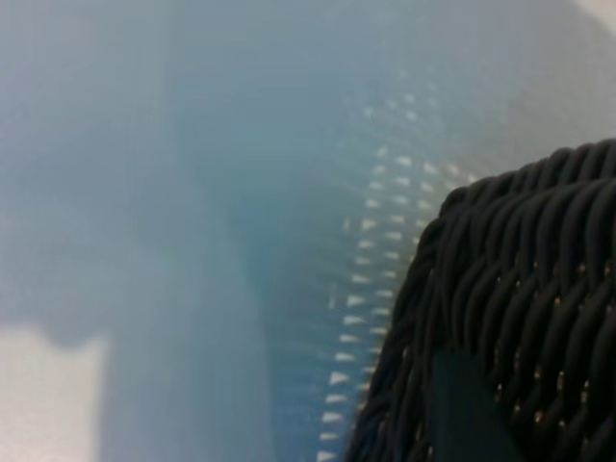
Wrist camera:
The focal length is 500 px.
* **the point at (479, 166) camera range:** 6.4 inches
* **depth to the point at (219, 277):** 4.6 inches
* **larger camera distance the point at (50, 179) or the point at (318, 128):** the point at (318, 128)
